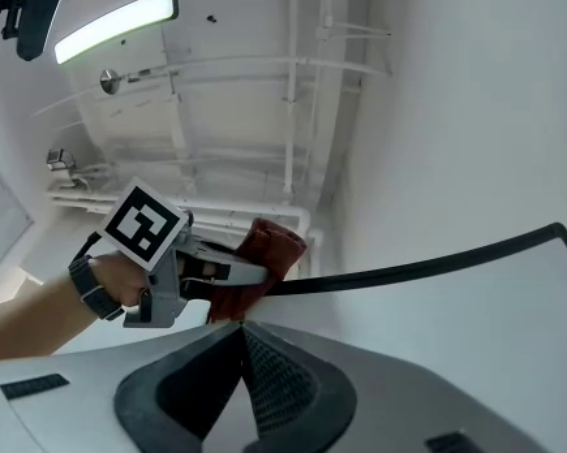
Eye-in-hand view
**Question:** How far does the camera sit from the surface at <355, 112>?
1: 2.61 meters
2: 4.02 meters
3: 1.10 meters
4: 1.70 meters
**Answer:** 4

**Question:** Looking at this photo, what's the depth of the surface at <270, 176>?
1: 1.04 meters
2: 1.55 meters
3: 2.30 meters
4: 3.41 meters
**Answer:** 3

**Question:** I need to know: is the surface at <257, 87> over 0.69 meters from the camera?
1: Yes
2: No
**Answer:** 1

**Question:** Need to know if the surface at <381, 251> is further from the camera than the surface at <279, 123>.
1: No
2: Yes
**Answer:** 1

